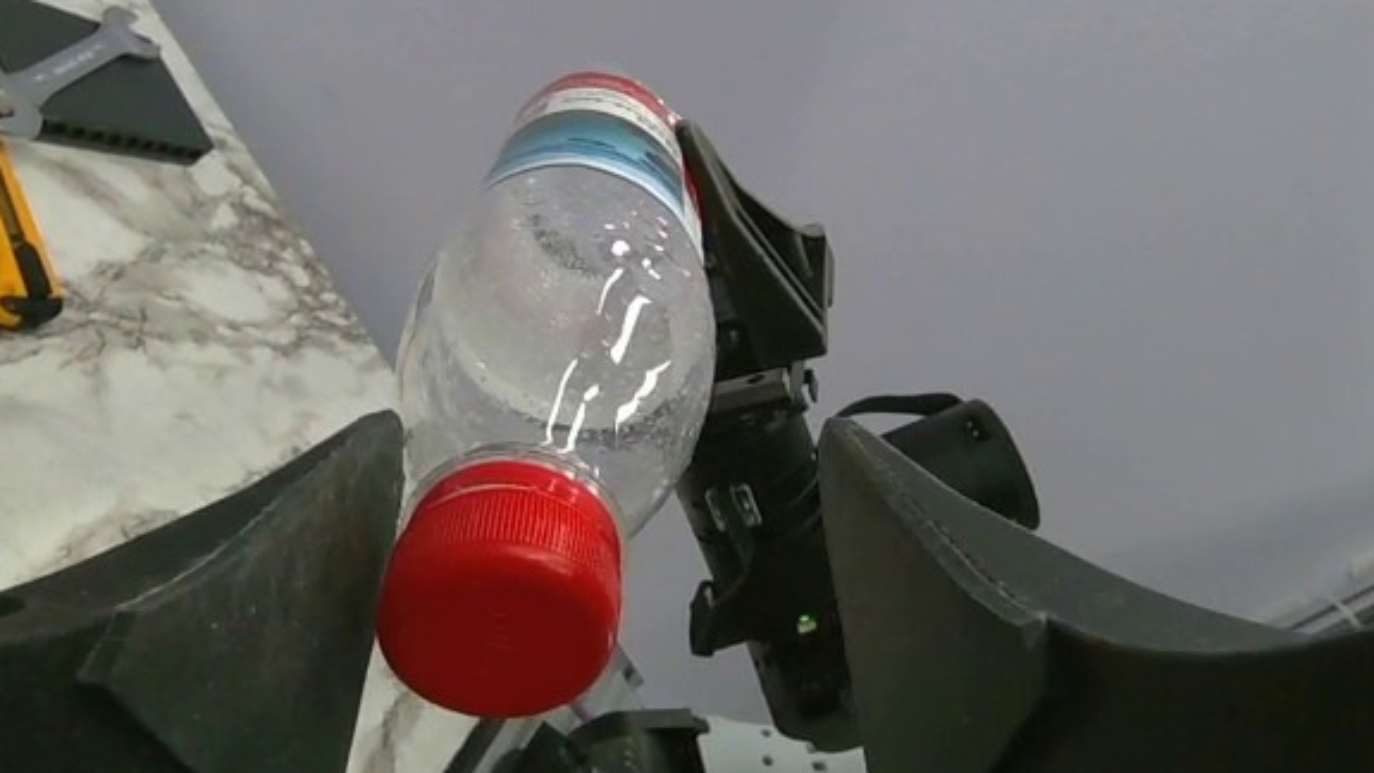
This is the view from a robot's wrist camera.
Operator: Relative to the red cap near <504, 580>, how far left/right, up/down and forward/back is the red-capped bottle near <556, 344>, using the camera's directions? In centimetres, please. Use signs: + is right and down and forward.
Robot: 0.2, -2.7, 4.1
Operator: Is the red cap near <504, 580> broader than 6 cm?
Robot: No.
